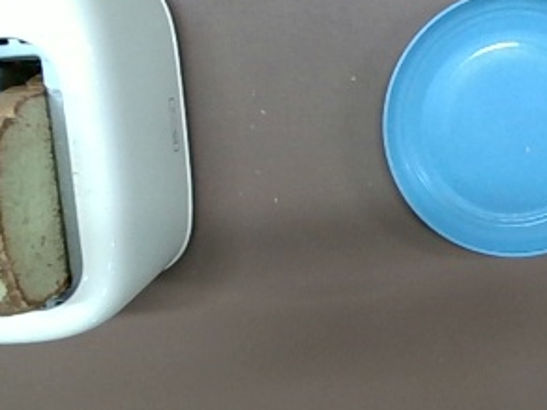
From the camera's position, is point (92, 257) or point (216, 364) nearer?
point (92, 257)

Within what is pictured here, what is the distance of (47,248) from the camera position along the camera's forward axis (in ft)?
1.315

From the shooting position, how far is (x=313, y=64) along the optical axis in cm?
54.1

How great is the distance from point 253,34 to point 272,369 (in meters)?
0.265

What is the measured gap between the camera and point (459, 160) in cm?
53.4

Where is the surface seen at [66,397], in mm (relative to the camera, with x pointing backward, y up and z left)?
(-625, -154, 164)

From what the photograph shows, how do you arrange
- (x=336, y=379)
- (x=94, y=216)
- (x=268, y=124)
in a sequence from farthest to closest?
(x=336, y=379) → (x=268, y=124) → (x=94, y=216)

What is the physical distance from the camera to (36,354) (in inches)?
24.39

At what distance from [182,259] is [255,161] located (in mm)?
97

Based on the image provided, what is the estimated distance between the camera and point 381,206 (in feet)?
1.826

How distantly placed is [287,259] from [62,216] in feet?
0.665

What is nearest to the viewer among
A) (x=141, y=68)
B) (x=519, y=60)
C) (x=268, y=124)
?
(x=141, y=68)

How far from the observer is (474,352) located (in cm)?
57.1

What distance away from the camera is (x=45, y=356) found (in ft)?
2.031

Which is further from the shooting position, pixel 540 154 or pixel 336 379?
pixel 336 379

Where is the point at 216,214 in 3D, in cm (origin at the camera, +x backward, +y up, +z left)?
(-57.5, -0.6, 4.2)

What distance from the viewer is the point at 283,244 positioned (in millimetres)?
573

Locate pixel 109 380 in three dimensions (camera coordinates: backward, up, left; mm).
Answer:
(-617, -140, 129)

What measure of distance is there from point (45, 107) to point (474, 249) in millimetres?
312

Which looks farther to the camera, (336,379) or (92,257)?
(336,379)

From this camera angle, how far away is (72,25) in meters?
0.400

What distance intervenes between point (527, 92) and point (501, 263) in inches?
5.30

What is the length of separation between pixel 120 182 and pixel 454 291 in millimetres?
278
